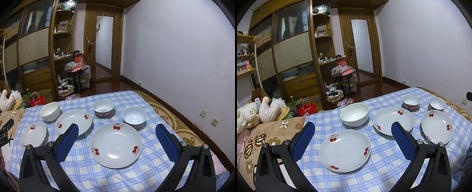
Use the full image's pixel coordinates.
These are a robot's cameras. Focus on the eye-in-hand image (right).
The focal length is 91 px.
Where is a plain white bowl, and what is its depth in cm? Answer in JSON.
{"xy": [354, 114], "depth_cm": 46.3}
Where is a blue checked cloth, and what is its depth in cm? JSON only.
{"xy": [384, 162], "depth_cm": 22.1}
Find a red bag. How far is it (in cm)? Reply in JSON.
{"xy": [307, 110], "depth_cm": 95.6}
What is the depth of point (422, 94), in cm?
51.7
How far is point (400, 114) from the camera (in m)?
0.40
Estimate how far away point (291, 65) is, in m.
1.10
